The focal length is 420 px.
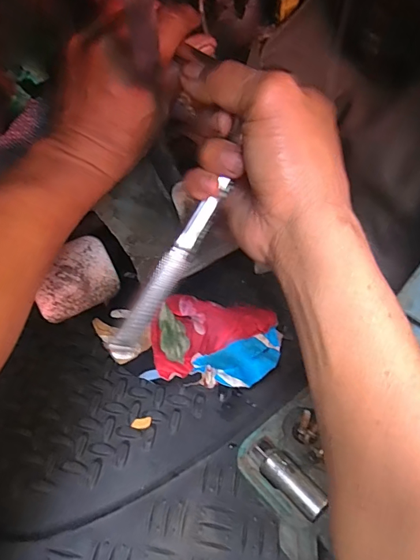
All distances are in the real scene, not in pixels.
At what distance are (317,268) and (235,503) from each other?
220mm

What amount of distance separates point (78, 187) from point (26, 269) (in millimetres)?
69

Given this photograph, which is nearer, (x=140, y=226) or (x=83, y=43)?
(x=83, y=43)

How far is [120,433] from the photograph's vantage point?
0.369m

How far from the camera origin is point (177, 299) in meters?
0.400

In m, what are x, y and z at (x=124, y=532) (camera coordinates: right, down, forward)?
(-0.064, 0.189, 0.312)

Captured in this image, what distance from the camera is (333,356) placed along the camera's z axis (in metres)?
0.194

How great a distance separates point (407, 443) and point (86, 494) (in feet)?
0.861

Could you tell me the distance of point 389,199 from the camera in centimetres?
45.8

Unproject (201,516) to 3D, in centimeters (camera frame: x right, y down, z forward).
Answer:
(-0.6, 17.9, 31.5)

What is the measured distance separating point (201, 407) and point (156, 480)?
0.074 meters

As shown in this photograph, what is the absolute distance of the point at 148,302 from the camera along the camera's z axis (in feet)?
0.832

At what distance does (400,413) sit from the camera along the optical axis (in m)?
0.174

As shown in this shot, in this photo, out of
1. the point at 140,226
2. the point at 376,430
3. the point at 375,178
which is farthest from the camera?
the point at 375,178

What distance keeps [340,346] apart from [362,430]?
0.122ft

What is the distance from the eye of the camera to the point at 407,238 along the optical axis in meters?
0.463

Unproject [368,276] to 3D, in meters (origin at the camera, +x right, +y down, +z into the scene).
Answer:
(0.071, -0.001, 0.188)

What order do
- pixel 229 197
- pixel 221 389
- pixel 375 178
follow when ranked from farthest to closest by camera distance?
1. pixel 375 178
2. pixel 221 389
3. pixel 229 197

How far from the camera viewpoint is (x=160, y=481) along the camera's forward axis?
0.340 m

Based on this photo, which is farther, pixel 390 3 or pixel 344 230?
pixel 390 3

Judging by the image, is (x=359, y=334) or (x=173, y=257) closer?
(x=359, y=334)

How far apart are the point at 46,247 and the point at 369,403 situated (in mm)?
190

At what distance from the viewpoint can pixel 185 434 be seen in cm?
36.8
